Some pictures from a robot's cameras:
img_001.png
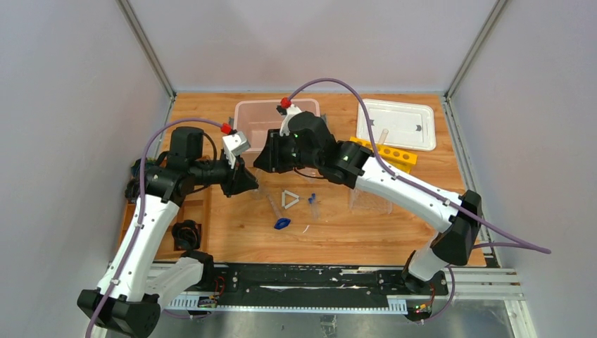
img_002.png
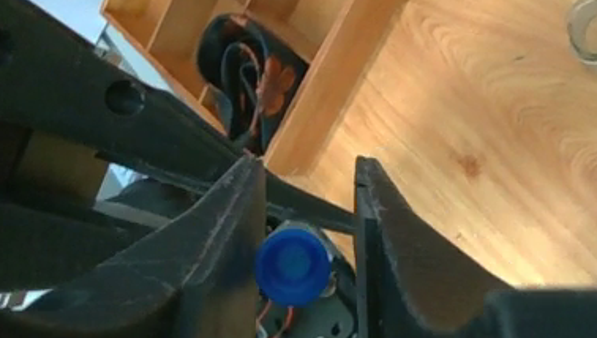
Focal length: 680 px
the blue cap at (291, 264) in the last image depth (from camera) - 13.3 cm
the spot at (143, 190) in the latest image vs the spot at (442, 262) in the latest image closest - the spot at (442, 262) in the latest image
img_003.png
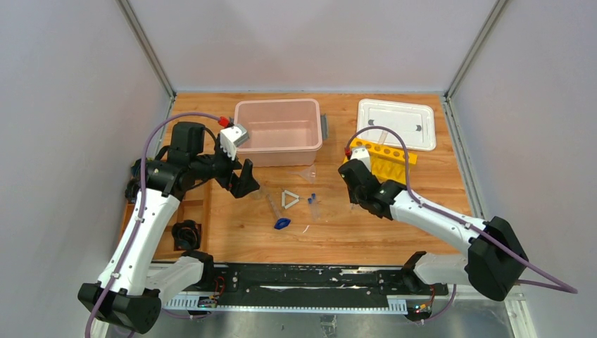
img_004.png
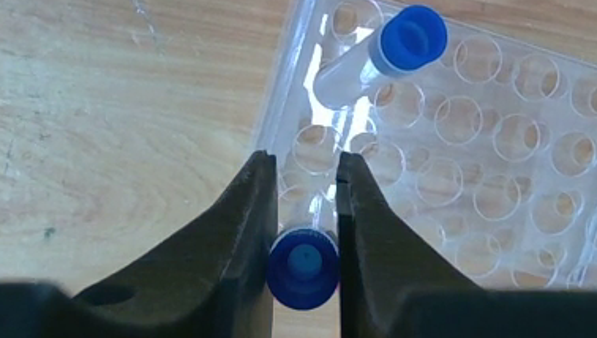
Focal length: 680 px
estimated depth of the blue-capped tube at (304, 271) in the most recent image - 11.4 cm
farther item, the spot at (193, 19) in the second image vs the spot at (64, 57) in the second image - the spot at (193, 19) in the second image
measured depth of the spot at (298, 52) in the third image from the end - 47.6 cm
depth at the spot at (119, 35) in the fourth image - 21.8 cm
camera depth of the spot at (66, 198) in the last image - 22.9 cm
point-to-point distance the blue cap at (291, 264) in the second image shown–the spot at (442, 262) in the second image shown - 4.9 cm
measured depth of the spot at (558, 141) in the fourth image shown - 23.5 cm
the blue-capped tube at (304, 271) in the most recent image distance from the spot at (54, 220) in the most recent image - 14.1 cm
